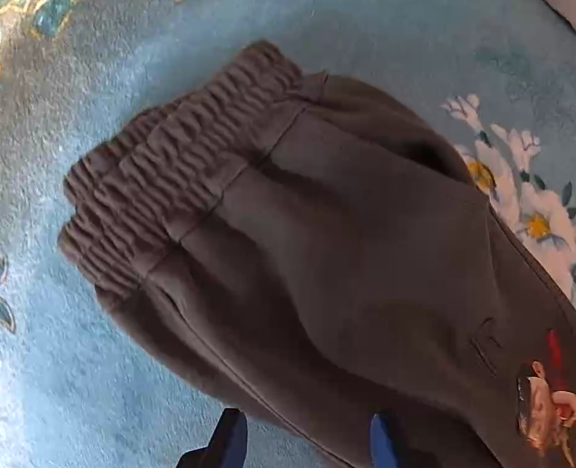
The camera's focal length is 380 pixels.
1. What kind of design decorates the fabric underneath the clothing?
White flowers with yellow centres
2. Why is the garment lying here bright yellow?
The garment isn't bright yellow; it's a dark greyish brown.
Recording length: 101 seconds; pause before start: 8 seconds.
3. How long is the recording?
The recording is 101 seconds long.
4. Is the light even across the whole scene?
No, it's brighter at the lower left
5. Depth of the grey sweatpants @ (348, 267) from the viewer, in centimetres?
17cm
